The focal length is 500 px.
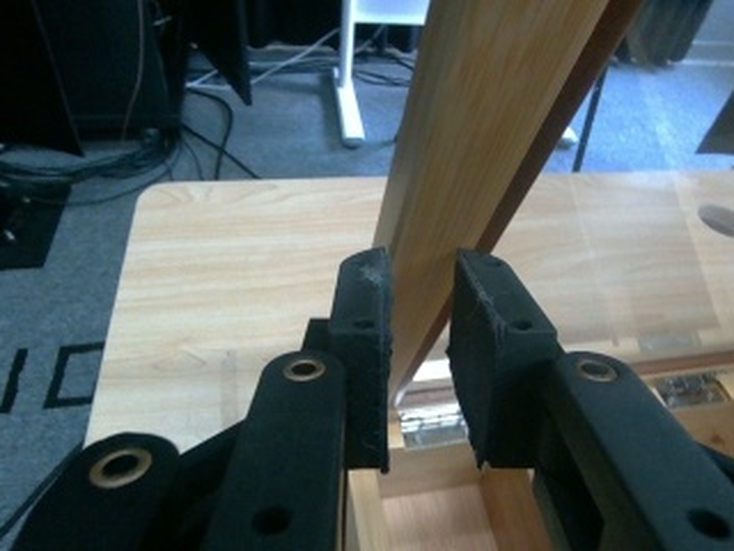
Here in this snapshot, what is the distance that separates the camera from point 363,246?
0.414 meters

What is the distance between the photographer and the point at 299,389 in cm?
6.7

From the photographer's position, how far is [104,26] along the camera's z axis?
1185 mm

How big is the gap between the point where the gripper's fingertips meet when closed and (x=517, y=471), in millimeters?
162

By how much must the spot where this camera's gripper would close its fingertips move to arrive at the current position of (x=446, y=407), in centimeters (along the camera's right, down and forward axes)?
(2.6, 5.4, 12.0)

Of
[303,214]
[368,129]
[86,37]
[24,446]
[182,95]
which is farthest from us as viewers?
[368,129]

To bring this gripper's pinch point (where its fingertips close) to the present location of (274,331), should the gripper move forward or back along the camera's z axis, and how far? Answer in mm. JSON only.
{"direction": "forward", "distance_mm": 234}

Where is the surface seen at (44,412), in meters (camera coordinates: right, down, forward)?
(-0.588, 0.249, 0.910)

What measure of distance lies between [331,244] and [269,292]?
0.234 feet

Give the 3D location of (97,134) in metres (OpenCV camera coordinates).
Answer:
(-0.771, -0.404, 1.428)

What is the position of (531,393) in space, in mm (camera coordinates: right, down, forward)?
(26, 18, 77)

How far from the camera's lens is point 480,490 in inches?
10.82

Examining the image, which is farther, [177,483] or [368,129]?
[368,129]

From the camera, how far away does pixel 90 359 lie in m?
0.992

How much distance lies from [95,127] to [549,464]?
1.580m

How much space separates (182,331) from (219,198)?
0.146 metres

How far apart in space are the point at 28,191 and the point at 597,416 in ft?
4.914

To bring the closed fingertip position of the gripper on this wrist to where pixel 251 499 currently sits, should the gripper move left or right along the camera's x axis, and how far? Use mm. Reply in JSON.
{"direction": "left", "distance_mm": 23}

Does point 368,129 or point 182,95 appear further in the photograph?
point 368,129

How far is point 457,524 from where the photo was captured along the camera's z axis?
26.6 cm

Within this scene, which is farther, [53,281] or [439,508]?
[53,281]

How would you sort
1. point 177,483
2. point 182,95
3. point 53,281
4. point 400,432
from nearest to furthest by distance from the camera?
point 177,483 → point 400,432 → point 53,281 → point 182,95

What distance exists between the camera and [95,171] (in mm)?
1325

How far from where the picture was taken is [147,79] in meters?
1.329

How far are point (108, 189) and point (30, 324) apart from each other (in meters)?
0.447

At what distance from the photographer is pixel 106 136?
1438 mm

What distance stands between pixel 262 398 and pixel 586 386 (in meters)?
0.043
